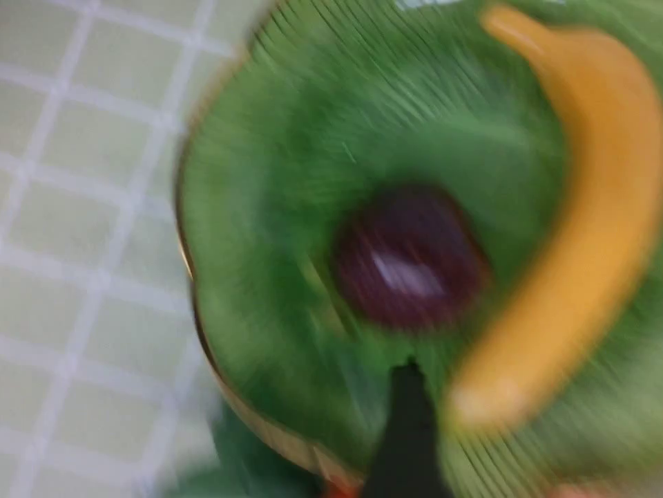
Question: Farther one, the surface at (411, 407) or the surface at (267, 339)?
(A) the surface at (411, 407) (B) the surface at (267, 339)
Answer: B

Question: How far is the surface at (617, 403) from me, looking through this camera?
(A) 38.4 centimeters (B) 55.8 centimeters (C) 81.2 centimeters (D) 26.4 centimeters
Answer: D

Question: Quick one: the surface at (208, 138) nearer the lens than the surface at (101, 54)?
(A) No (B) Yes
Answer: B

